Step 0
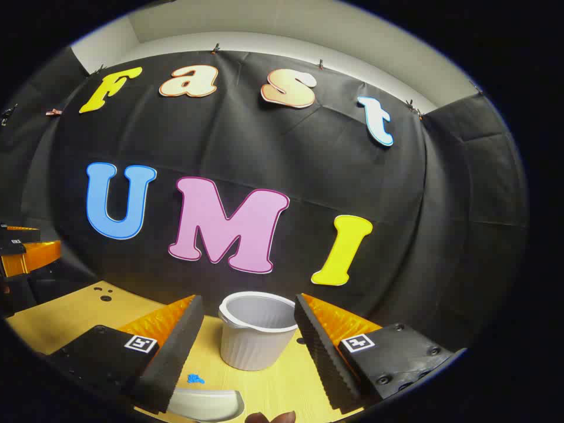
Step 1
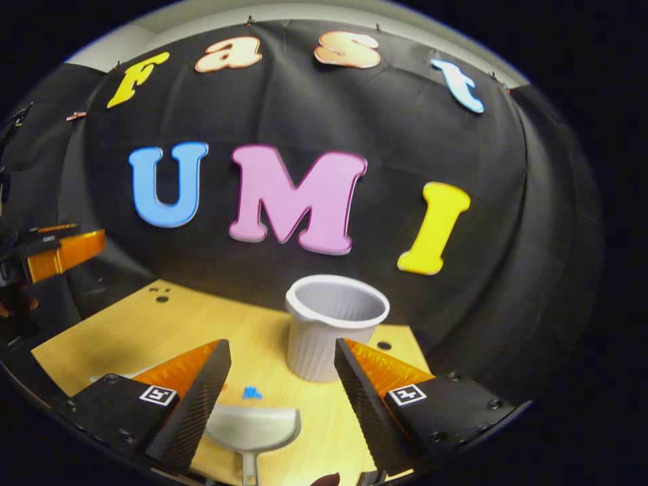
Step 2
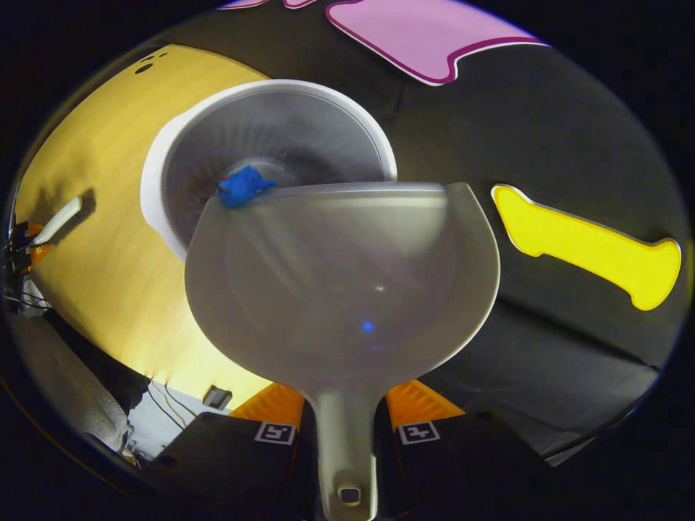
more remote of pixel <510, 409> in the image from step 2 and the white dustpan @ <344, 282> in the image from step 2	pixel <510, 409> in the image from step 2
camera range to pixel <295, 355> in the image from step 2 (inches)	5
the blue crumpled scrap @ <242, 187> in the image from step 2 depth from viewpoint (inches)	6
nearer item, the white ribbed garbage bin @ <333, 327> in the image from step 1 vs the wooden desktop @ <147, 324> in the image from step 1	white ribbed garbage bin
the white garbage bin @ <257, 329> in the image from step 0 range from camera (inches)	12
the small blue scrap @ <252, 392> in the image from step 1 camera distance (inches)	14
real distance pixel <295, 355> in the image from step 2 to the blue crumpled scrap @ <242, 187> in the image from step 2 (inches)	6
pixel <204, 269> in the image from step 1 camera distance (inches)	26
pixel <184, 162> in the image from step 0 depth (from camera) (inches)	20
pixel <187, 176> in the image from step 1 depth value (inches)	20
